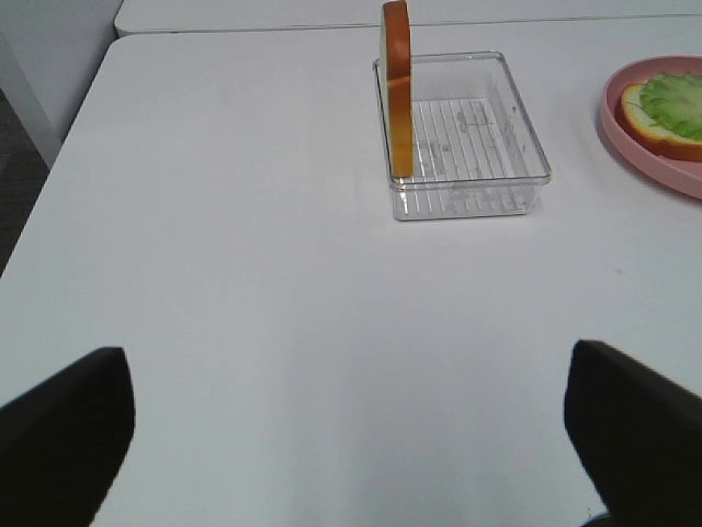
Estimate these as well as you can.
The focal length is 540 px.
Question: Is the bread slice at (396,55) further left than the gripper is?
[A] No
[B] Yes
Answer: A

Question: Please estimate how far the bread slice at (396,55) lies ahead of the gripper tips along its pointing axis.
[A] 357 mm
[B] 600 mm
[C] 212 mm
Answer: A

